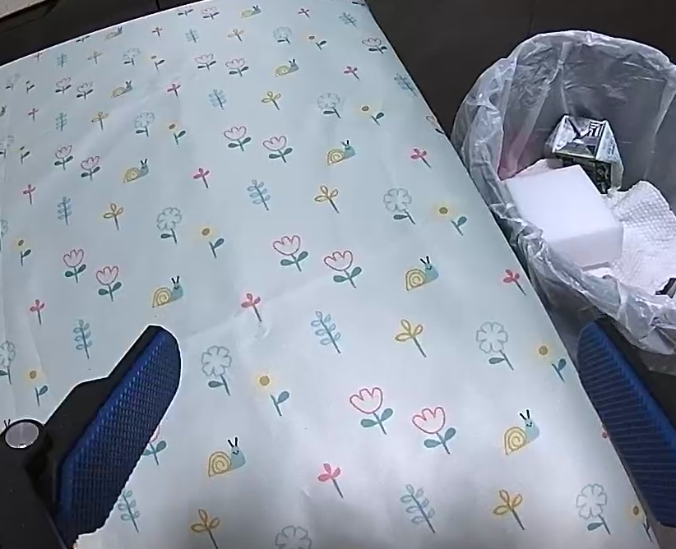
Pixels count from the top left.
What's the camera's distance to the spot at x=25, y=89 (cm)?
38.0 centimetres or so.
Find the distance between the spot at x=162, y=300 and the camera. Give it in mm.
I'd estimate 270 millimetres.
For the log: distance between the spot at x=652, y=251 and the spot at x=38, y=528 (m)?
It comes to 0.407 metres.
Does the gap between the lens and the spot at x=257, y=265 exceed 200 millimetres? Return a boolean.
True
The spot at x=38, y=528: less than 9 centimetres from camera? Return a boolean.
True
